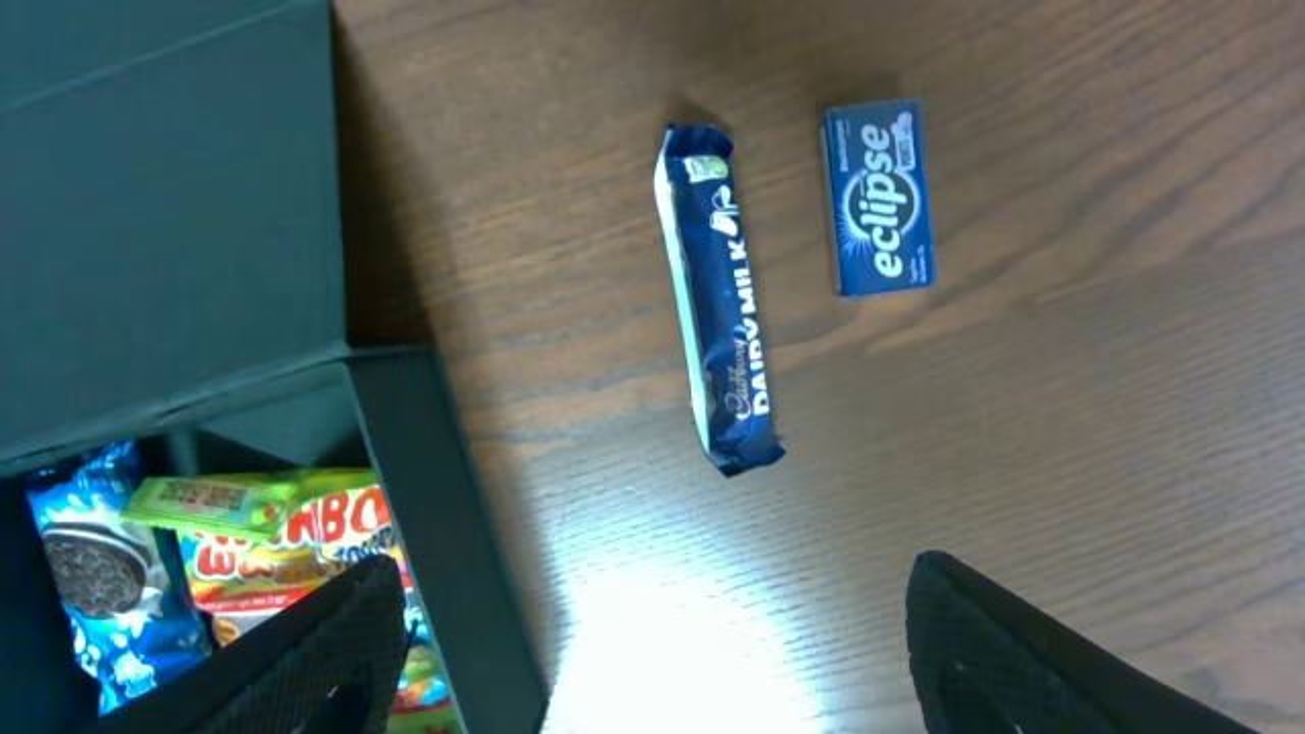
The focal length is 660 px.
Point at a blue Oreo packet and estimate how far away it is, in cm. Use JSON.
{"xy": [137, 624], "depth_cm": 28.1}
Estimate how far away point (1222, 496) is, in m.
0.290
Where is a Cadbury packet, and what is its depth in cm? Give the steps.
Location: (690, 182)
Edges: (686, 124), (744, 470)
Apparent size = sqrt((744 - 686)^2 + (470 - 124)^2) = 351 px
Physical size ≈ 14.5 cm
Depth = focal length * physical size / apparent size = 660 * 14.5 / 351 = 27.3 cm
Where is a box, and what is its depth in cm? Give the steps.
Location: (871, 133)
Edges: (869, 104), (887, 291)
Apparent size = sqrt((887 - 869)^2 + (291 - 104)^2) = 188 px
Physical size ≈ 7.5 cm
Depth = focal length * physical size / apparent size = 660 * 7.5 / 188 = 26.3 cm
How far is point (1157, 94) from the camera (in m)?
0.279
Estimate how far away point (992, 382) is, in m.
0.292
